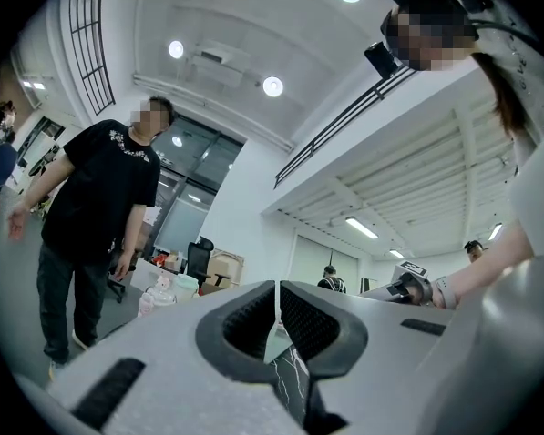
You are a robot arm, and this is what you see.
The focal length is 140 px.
<question>How far is it from point x=355, y=165 over to point x=205, y=216? (in m)</question>
<answer>3.24 m</answer>
<question>Now determine: point x=205, y=216 or point x=355, y=165, which is farther from the camera?</question>
<answer>Point x=205, y=216</answer>
<question>depth of point x=172, y=179
(in m)</question>
<answer>2.97 m</answer>
<question>which one is more distant point x=387, y=243 or point x=162, y=202</question>
<answer>Point x=387, y=243</answer>
<question>Compute the depth of point x=292, y=87 in camera coordinates. (in m)</question>
<answer>2.67 m</answer>
